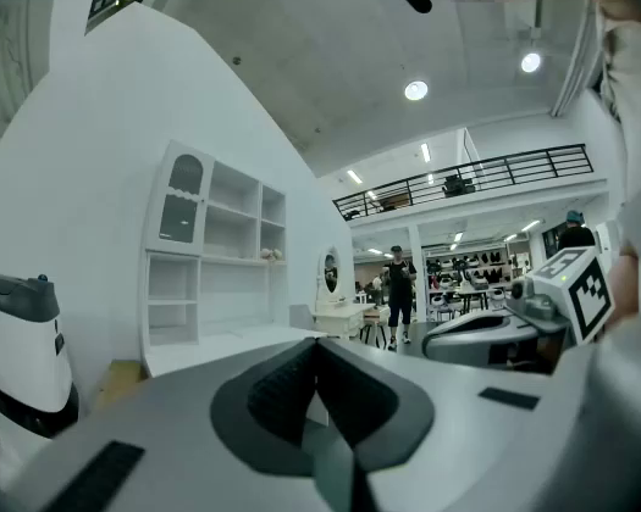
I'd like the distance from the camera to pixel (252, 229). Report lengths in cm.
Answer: 125.8 centimeters
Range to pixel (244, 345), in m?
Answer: 0.916 meters
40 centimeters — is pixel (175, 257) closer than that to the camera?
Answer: nope
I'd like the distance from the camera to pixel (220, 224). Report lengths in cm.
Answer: 122.2 centimeters
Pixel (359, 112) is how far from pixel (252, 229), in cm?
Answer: 501.0 centimeters
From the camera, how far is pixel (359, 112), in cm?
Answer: 419.3 centimeters
